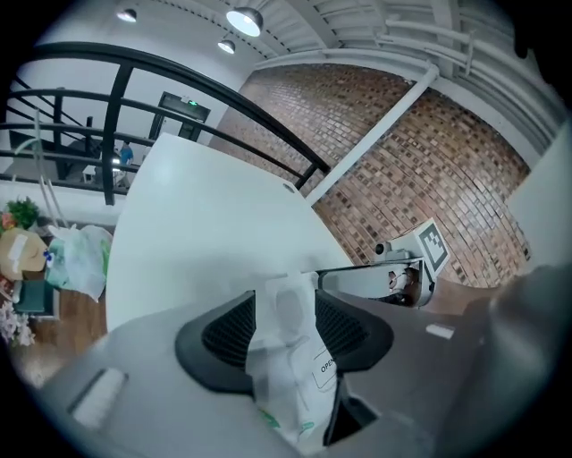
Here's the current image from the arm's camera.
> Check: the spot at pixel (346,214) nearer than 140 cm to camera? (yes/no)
yes
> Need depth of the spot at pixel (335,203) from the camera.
121.8 cm
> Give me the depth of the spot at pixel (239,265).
19.2 cm
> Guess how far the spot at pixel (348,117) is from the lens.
115.2 cm
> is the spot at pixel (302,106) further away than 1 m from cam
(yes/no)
yes
